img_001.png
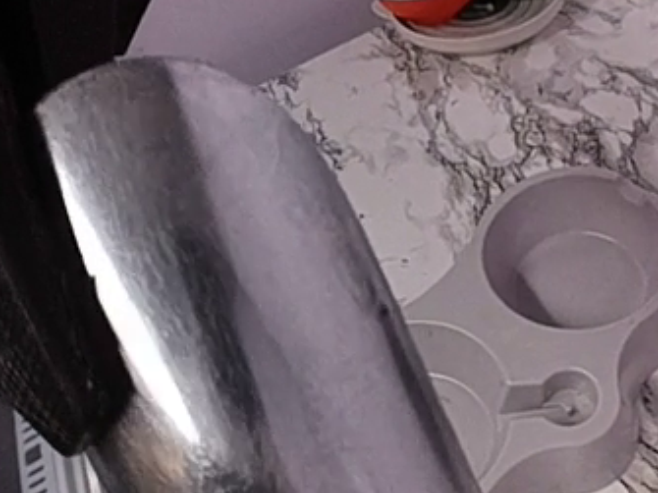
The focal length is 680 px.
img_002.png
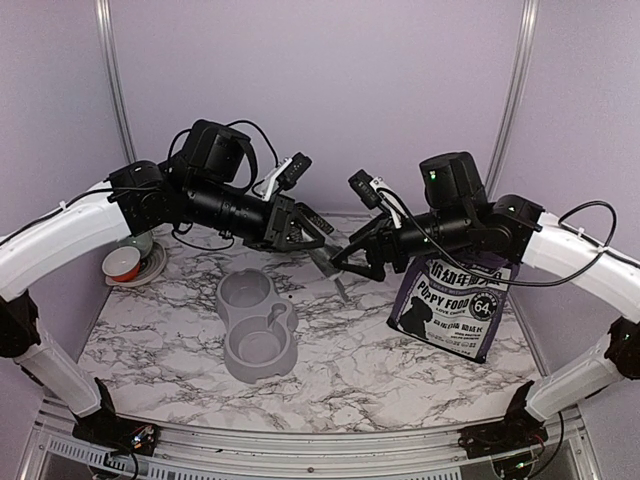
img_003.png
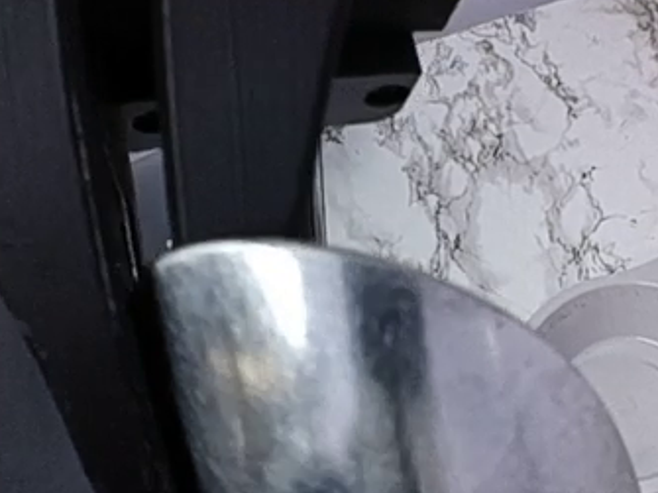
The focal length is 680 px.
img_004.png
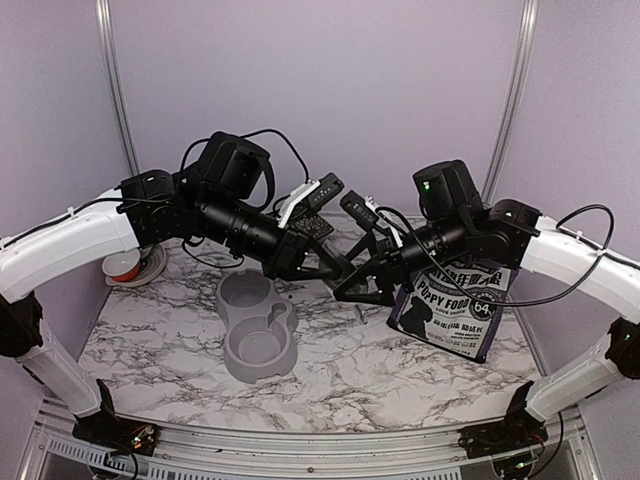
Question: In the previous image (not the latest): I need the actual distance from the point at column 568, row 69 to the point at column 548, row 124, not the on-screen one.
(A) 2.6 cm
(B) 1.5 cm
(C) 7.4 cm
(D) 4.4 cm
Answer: (C) 7.4 cm

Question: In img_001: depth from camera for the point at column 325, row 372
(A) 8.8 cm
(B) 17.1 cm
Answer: (A) 8.8 cm

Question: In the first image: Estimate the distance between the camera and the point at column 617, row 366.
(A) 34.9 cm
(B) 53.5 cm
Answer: (A) 34.9 cm

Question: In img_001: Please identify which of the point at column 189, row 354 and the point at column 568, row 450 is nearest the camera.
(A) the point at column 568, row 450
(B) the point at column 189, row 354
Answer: (B) the point at column 189, row 354

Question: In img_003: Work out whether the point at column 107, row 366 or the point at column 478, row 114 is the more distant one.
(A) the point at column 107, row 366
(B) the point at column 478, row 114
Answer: (B) the point at column 478, row 114

